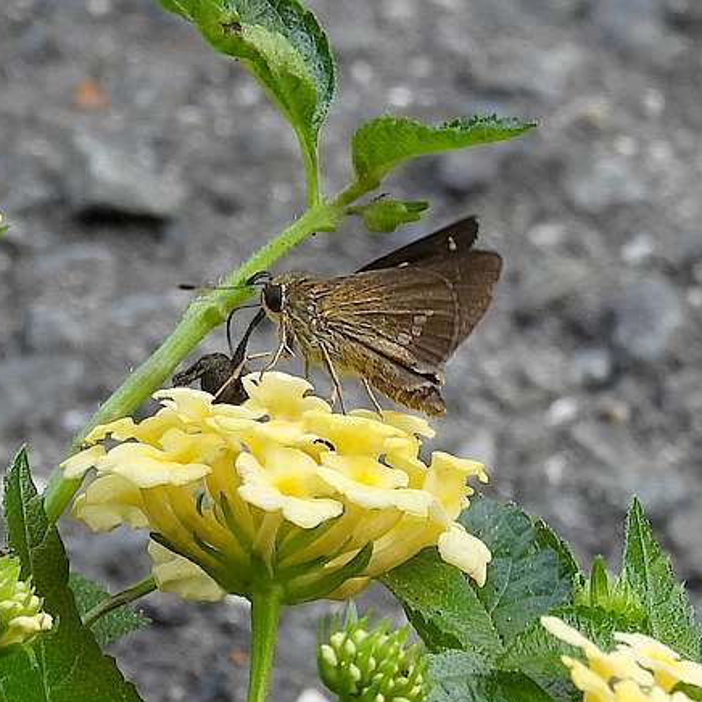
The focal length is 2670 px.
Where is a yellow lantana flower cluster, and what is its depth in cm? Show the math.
Location: (276, 491)
Edges: (66, 472), (462, 507)
Span in pixels = √((462 - 66)² + (507 - 472)²) = 398 px
Real span ≈ 3.2 cm
Distance from the camera = focal length · real span / span in pixels = 2670 · 3.2 / 398 = 21.5 cm
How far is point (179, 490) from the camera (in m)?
0.211
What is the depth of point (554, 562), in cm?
23.2
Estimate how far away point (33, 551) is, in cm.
21.7
